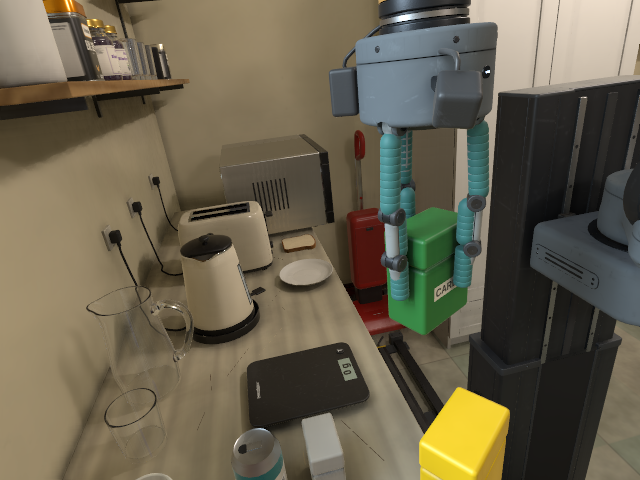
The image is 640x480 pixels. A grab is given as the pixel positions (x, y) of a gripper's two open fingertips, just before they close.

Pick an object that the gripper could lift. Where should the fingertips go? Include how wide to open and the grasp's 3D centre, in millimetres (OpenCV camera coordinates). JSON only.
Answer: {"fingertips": [[107, 435], [163, 405]], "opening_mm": 90, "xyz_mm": [-306, 300, 651]}

